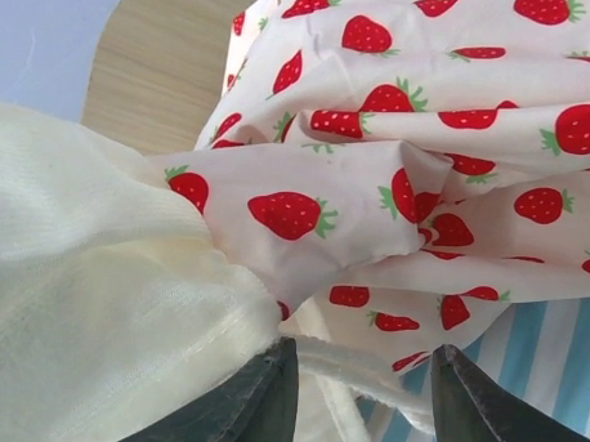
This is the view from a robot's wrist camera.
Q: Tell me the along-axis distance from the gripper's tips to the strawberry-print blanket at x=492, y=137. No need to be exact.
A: About 2 in.
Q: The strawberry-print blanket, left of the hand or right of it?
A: Right.
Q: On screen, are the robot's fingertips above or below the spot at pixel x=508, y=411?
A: Above.
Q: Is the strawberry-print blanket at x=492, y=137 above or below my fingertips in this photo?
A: Above.
